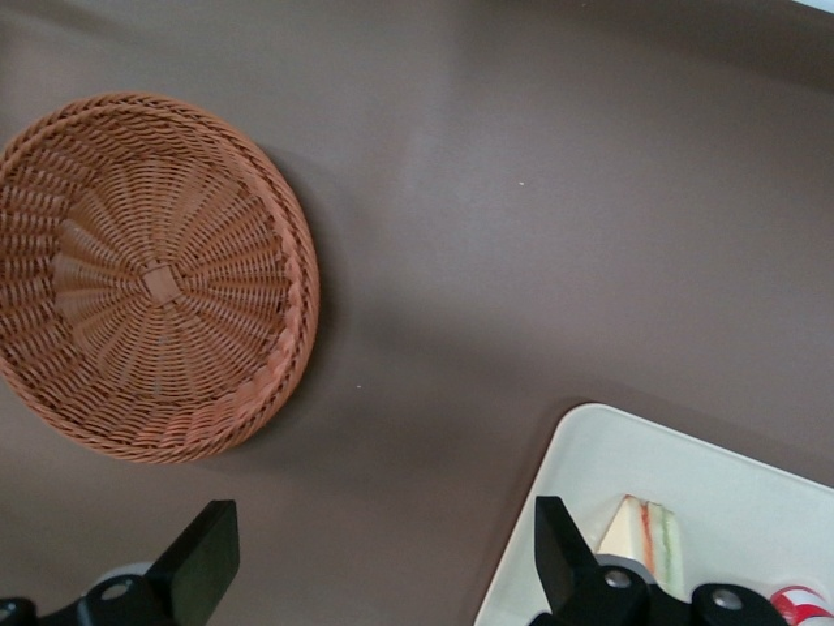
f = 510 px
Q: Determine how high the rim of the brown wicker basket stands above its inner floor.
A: 0.046 metres
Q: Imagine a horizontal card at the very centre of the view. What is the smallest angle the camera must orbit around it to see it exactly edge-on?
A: 81 degrees
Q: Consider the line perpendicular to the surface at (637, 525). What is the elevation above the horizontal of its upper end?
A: 87 degrees
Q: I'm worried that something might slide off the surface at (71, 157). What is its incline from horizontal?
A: 59 degrees
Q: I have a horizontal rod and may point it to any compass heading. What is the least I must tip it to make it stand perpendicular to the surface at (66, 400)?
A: 30 degrees
